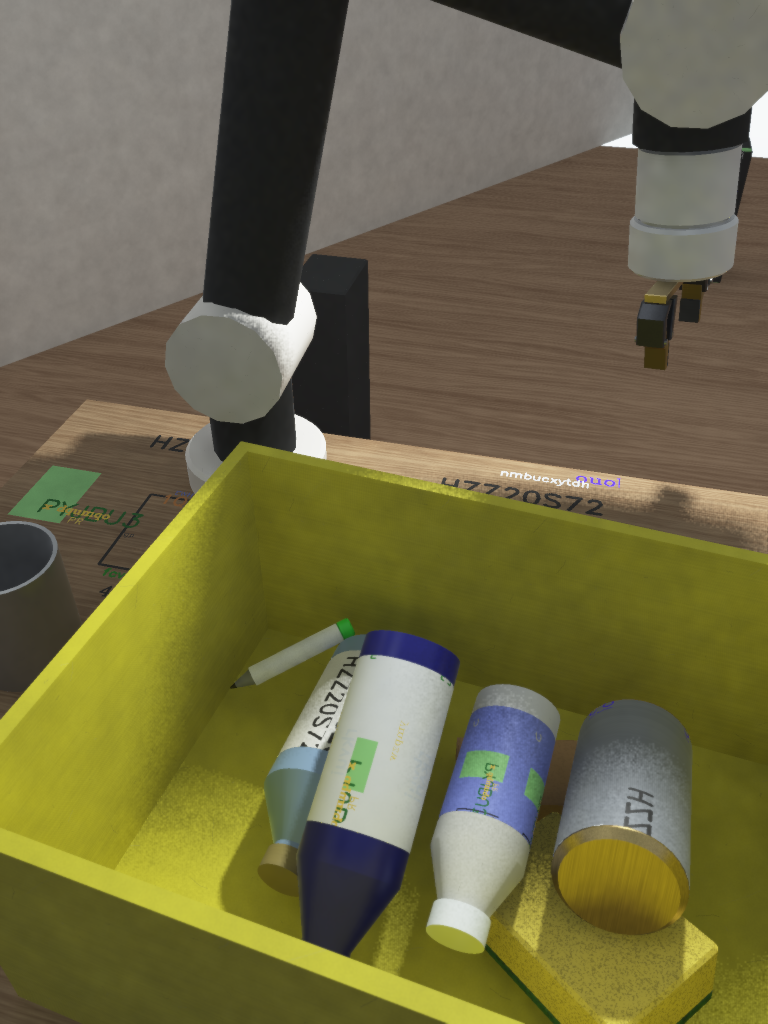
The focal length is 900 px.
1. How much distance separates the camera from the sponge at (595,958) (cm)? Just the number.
44.1
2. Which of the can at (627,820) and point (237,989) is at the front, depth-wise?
point (237,989)
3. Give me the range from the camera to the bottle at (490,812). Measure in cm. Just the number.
46.1
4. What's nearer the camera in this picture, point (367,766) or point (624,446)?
point (367,766)
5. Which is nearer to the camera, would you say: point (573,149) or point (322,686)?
point (322,686)
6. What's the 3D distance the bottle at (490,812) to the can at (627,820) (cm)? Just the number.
6.9
